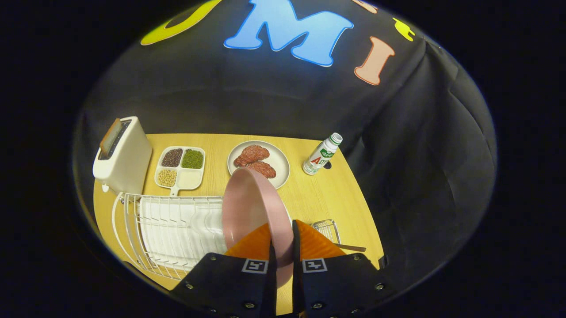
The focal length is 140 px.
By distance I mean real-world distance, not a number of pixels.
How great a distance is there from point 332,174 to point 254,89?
0.471 meters

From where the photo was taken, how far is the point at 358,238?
1.345 ft

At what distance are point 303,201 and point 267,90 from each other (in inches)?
17.01

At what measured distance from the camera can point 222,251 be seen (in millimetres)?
258

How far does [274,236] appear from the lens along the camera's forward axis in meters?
0.094

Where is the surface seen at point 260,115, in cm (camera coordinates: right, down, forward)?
(-9.7, -21.0, 49.7)

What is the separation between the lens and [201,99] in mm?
362

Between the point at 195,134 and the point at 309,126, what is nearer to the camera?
the point at 195,134

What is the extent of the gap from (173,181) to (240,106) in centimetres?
35.0

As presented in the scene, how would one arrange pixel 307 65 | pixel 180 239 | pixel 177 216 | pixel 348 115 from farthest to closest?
pixel 348 115
pixel 307 65
pixel 177 216
pixel 180 239

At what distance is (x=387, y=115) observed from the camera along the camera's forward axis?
0.638 metres

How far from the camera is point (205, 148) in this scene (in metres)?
0.435

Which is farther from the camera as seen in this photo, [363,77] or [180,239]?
[363,77]

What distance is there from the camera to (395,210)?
619mm

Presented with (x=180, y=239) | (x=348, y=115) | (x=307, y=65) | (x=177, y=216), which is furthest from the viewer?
(x=348, y=115)

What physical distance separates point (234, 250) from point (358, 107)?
28.84 inches

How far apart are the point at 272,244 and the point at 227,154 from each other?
421mm

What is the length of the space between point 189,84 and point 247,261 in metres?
0.498

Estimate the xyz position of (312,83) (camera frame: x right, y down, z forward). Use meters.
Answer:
(0.087, -0.325, 0.422)

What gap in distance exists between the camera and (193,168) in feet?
1.176

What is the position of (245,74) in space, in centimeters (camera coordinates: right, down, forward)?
(-12.6, -31.1, 33.9)

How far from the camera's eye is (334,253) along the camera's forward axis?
7.6cm
